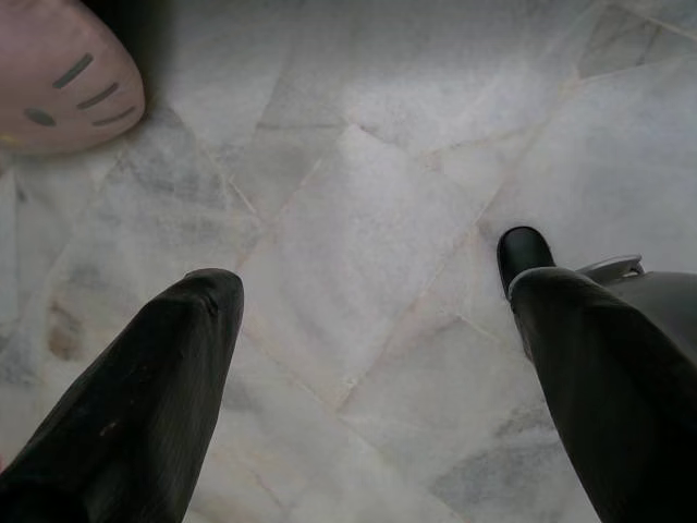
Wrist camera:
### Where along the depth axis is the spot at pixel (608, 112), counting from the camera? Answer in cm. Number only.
56.5

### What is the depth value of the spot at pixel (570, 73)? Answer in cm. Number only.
57.4

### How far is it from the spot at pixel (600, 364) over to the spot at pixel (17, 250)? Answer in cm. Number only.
105.8

